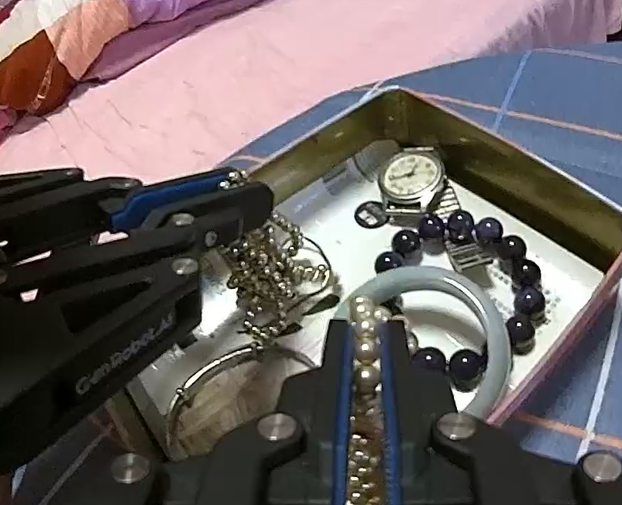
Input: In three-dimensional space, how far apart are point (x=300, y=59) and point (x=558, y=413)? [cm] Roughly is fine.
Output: 63 cm
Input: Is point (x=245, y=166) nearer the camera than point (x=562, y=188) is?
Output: nope
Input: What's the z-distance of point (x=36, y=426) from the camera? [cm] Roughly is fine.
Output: 8 cm
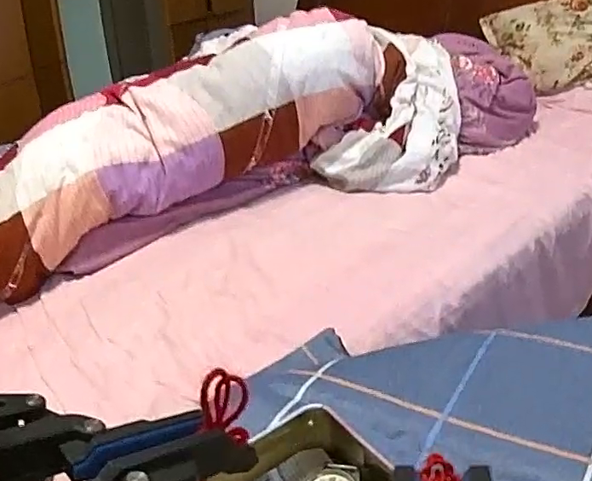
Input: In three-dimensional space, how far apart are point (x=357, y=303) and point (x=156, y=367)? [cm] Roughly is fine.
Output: 27 cm
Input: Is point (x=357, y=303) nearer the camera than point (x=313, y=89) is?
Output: yep
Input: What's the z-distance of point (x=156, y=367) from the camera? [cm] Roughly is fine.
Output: 62 cm
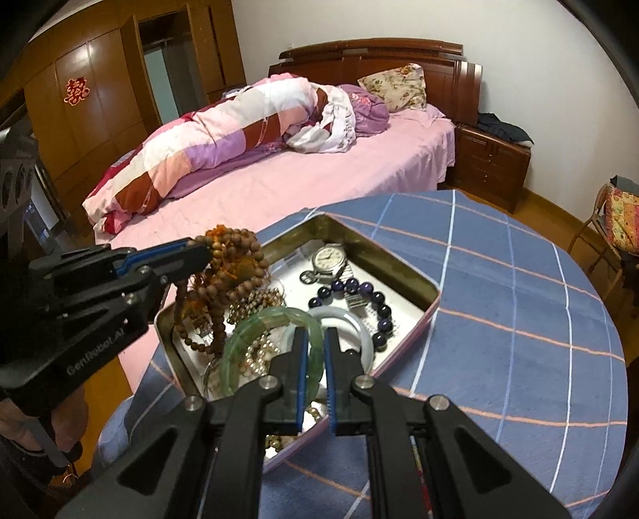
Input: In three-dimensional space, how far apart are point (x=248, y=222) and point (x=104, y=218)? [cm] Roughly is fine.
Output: 63 cm
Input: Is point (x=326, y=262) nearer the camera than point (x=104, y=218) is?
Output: yep
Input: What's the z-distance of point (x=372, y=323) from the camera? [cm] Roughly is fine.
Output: 21 cm
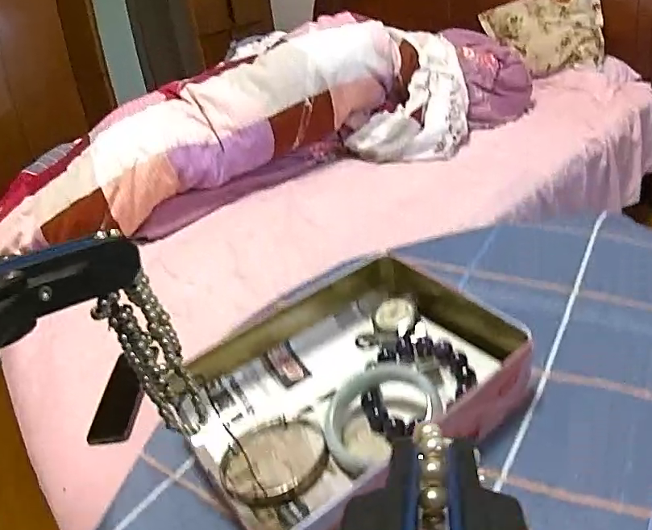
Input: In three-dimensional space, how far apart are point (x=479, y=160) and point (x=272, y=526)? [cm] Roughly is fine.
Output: 92 cm
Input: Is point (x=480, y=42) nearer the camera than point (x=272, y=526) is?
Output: nope
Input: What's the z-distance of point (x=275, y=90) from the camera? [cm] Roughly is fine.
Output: 102 cm
